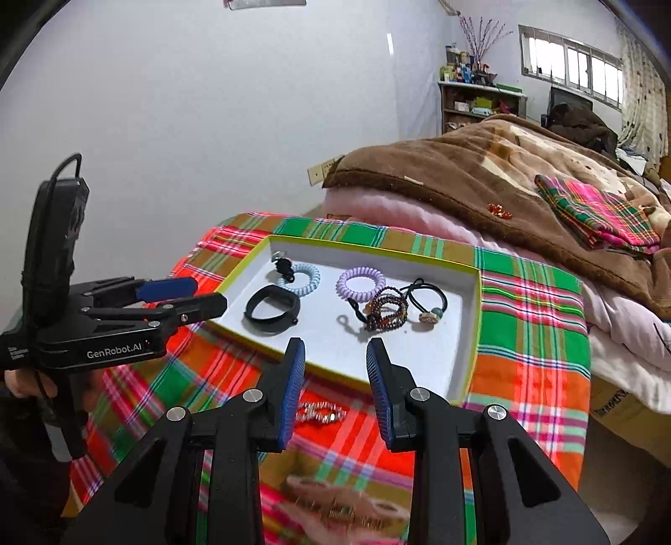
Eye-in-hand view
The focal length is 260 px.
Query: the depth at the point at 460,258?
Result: The depth of the point at 460,258 is 0.301 m.
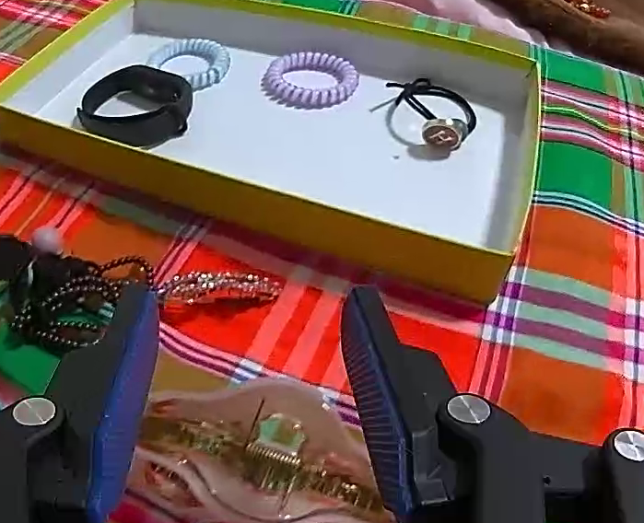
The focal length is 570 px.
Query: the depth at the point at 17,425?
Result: The depth of the point at 17,425 is 0.074 m.
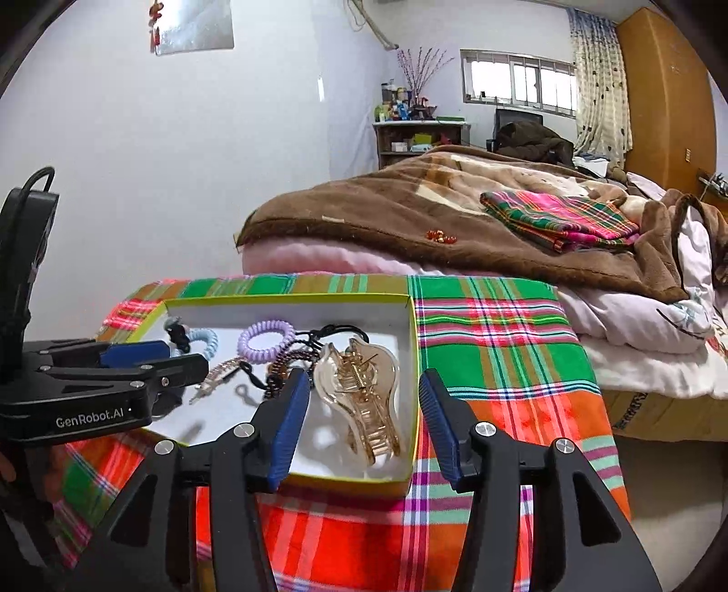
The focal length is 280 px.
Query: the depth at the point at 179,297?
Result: The depth of the point at 179,297 is 0.327 m.
